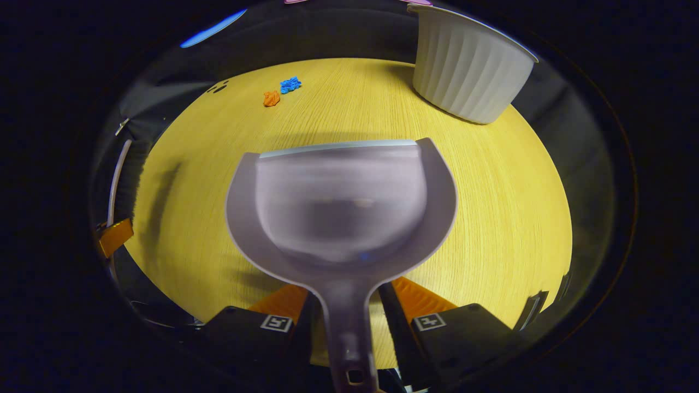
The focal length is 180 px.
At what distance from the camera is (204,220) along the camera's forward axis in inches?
6.20

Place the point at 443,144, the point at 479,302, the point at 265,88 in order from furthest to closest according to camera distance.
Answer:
1. the point at 265,88
2. the point at 443,144
3. the point at 479,302

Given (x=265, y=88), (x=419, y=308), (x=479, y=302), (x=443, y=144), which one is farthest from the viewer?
(x=265, y=88)

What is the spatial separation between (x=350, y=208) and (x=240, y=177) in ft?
0.366

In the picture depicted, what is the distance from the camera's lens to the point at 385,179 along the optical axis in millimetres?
161

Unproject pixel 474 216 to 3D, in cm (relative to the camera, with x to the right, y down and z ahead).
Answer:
(13.3, 2.0, 15.2)

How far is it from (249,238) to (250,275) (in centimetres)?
5.1

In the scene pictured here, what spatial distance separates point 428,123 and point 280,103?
0.237 meters

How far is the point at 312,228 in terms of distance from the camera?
15.0 cm

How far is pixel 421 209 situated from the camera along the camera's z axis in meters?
0.151

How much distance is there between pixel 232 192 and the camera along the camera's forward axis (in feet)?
0.428

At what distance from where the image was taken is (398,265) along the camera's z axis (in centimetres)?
11.9

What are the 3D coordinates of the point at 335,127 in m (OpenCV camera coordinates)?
(-0.020, -0.105, 0.203)

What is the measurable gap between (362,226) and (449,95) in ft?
0.802

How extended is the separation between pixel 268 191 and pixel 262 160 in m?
0.040

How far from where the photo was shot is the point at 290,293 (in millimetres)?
103

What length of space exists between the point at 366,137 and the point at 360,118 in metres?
0.043

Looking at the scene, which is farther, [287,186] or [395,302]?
[287,186]

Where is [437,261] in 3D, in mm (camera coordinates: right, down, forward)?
(80, 64, 138)

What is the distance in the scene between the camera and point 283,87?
0.793ft

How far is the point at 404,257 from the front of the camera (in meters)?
0.127

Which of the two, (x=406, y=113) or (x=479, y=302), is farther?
(x=406, y=113)
